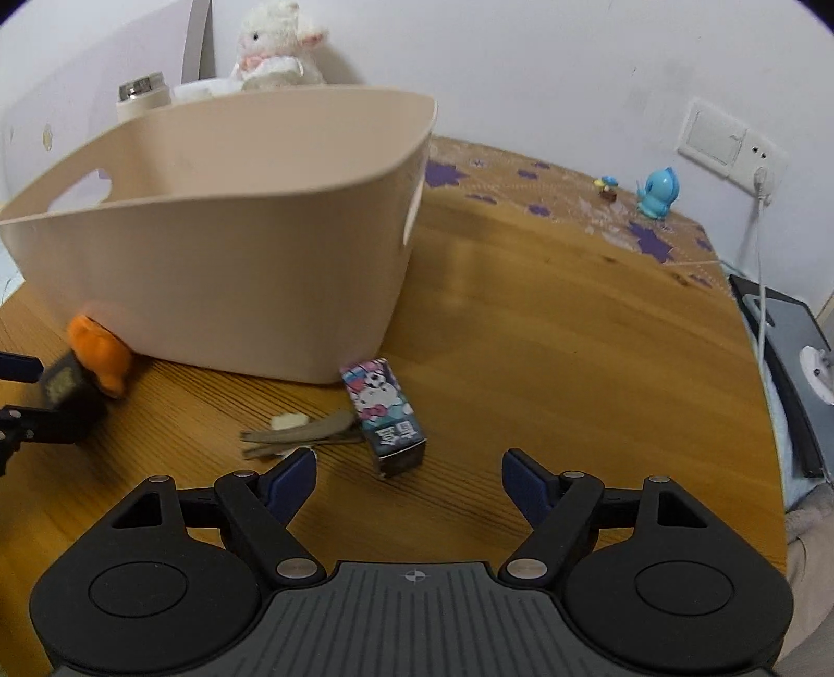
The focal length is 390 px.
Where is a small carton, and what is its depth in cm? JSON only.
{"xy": [395, 436], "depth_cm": 16.5}
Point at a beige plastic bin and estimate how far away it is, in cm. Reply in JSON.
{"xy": [247, 240], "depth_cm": 12.2}
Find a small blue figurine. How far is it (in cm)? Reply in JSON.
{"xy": [661, 189], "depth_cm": 36.5}
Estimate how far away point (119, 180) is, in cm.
25.4
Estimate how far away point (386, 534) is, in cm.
15.9
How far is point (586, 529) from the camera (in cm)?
7.3
